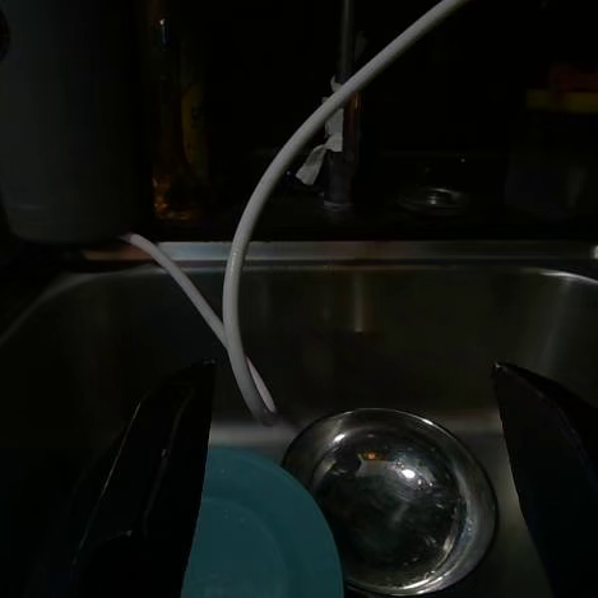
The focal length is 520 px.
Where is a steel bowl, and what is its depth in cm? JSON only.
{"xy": [406, 497], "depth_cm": 42.0}
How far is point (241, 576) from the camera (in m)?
0.341
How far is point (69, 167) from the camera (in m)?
0.402
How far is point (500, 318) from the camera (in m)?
0.490
